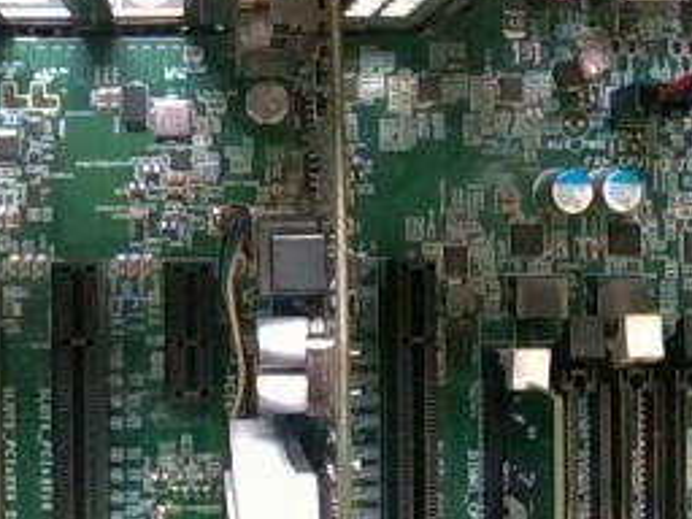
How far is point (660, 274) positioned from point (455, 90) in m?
0.053

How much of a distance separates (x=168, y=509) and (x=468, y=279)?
0.236ft

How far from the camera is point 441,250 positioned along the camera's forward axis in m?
0.208

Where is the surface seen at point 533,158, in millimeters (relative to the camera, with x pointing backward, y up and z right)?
(-210, 20, 35)

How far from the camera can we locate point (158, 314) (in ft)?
0.659

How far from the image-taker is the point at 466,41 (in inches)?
8.18

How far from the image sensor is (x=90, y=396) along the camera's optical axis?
199 millimetres

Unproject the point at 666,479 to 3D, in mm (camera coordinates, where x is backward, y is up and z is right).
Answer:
(-214, -41, 59)

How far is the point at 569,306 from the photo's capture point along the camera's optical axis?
211mm

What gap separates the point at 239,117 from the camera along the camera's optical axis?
7.95 inches

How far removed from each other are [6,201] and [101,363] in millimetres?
36

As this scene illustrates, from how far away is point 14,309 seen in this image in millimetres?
197

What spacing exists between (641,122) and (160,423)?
10.9 cm

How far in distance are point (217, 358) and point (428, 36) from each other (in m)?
0.074

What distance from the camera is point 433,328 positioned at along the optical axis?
205 millimetres

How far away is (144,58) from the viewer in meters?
0.199

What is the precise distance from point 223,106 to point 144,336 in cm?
4.6

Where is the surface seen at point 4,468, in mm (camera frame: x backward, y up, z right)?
(-197, -40, -65)
